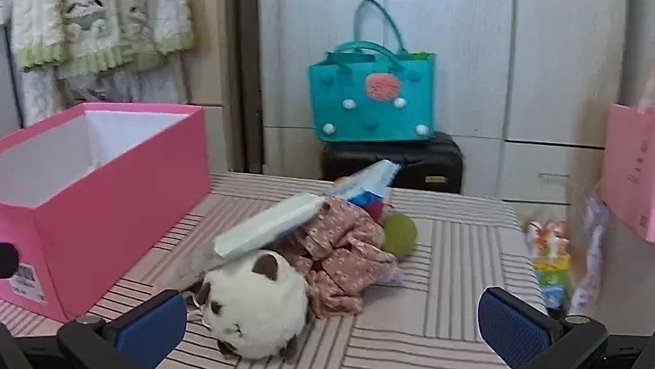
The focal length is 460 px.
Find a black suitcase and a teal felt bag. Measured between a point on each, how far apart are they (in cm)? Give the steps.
Black suitcase: pixel (432, 165), depth ≈ 106.0 cm
Teal felt bag: pixel (371, 93), depth ≈ 103.8 cm
Offset in the image plane ≈ 22.1 cm
Depth offset = 106.0 - 103.8 = 2.2 cm
Straight-line distance = √(offset in the image plane² + depth offset²) = √(22.1² + 2.2²) = 22.2 cm
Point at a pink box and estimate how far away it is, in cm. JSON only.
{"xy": [83, 187], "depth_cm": 32.2}
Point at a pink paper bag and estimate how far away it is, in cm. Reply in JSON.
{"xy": [642, 179], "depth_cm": 81.2}
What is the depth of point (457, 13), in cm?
110.8
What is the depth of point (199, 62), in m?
1.386
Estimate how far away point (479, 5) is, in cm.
108.7
